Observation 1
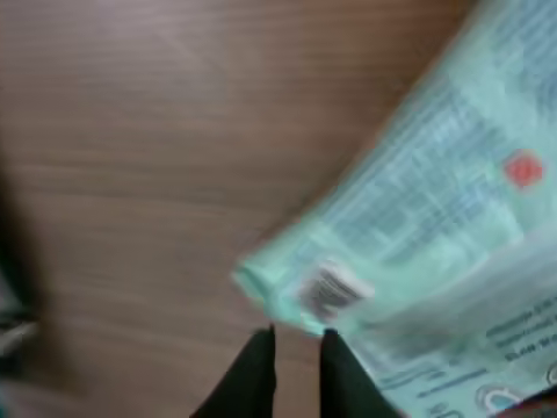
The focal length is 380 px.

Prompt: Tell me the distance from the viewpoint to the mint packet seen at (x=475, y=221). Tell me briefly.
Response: Looks like 7.2 centimetres.

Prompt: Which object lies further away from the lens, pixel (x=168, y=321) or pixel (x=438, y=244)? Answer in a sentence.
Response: Pixel (x=168, y=321), it's more distant.

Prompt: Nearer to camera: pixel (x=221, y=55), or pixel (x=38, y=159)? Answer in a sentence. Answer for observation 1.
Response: The nearer one is pixel (x=221, y=55).

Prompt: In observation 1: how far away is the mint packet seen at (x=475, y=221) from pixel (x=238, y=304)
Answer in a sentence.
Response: I get 9.5 centimetres.

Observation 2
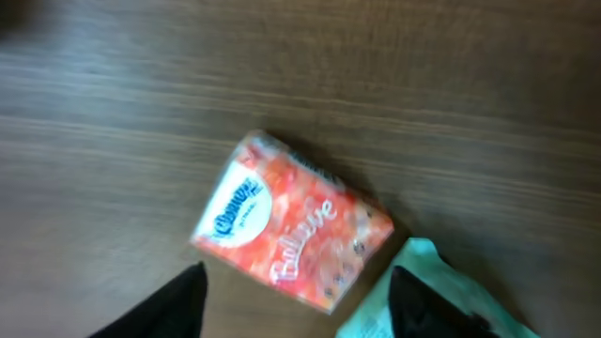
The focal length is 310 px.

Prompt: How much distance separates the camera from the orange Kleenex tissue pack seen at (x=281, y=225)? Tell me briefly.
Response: 12.6 centimetres, roughly.

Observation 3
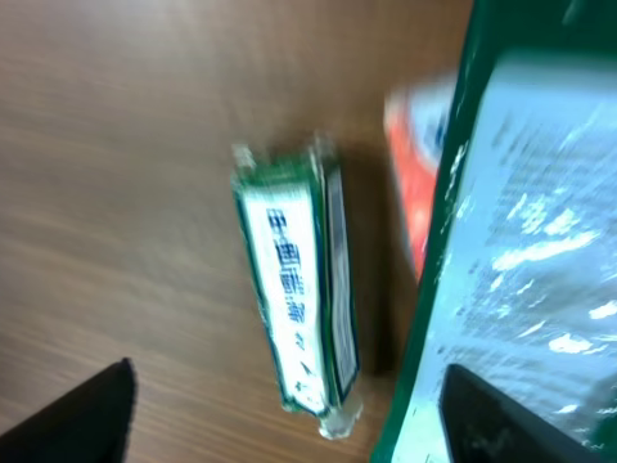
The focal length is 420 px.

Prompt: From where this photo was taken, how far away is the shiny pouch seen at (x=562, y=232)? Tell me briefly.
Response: 9.0 centimetres from the camera.

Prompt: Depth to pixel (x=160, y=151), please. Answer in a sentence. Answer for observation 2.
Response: The camera is 14.5 centimetres from pixel (x=160, y=151).

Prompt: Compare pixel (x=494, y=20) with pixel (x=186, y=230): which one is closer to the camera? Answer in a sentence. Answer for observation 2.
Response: That would be pixel (x=494, y=20).

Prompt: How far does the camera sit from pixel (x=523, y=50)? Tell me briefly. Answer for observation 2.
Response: 12.9 centimetres from the camera.

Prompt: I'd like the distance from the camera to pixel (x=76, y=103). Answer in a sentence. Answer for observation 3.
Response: Pixel (x=76, y=103) sits about 16.5 centimetres away.

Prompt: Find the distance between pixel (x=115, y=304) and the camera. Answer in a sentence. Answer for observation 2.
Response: It's 16.9 centimetres away.

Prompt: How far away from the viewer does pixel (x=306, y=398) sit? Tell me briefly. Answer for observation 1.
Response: Somewhere near 15.3 centimetres.

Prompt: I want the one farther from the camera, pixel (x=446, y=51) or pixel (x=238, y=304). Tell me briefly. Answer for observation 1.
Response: Probably pixel (x=238, y=304).

